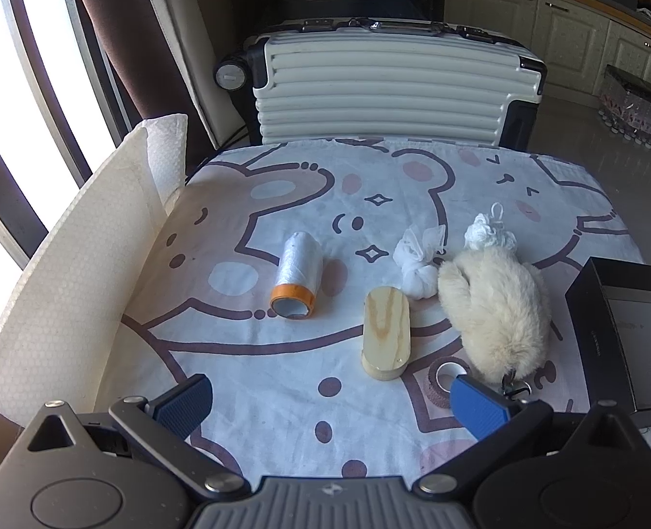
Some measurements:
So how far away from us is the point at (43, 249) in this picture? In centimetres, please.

27.7 centimetres

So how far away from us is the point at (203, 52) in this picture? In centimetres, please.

46.2 centimetres

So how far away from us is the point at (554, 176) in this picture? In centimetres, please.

51.9 centimetres

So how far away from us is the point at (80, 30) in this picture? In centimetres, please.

37.7 centimetres

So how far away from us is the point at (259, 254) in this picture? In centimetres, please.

43.8 centimetres

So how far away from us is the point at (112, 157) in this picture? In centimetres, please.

37.7 centimetres

